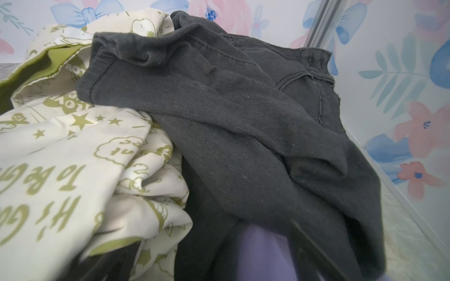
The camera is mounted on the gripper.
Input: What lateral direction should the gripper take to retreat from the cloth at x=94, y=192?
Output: Right
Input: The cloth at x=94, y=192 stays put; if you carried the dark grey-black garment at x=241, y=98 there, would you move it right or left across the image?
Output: Left
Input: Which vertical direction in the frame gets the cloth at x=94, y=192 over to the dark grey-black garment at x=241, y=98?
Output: Up
